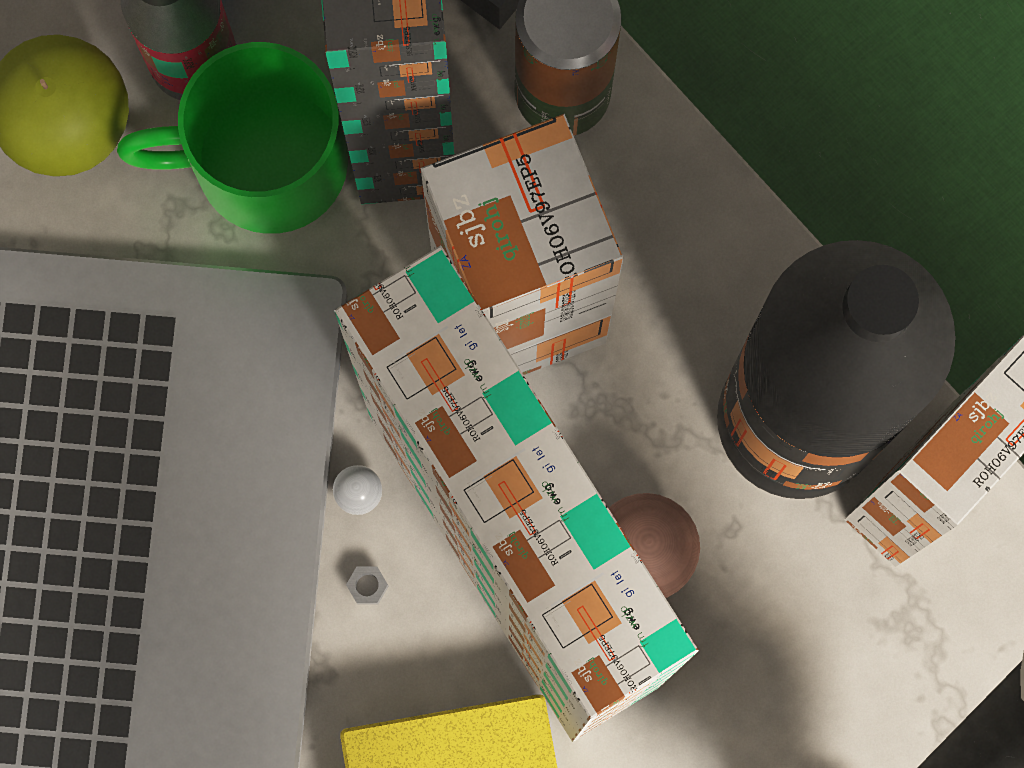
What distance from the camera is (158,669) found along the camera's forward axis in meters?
1.329

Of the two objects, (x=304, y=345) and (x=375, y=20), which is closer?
(x=375, y=20)

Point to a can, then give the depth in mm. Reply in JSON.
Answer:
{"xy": [565, 59], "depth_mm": 1260}

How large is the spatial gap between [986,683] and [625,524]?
215mm

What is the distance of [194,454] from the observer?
134.8cm

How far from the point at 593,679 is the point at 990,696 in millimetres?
223

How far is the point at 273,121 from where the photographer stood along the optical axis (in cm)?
138.8

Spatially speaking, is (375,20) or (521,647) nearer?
(375,20)

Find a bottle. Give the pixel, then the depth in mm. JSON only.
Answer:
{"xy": [834, 368], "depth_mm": 1099}

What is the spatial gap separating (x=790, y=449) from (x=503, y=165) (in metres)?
0.196

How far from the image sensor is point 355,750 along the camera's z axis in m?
1.297

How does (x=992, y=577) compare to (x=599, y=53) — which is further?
(x=992, y=577)

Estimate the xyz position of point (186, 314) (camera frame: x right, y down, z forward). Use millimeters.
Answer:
(-175, -37, 1362)

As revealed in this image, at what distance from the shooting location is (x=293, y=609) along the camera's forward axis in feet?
4.377

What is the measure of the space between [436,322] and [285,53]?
29.3cm

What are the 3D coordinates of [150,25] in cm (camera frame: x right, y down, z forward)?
(-18.3, -18.2, 128.2)

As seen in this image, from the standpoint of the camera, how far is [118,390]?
4.440ft

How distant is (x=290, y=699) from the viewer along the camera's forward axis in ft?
4.350

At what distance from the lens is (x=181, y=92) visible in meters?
1.377
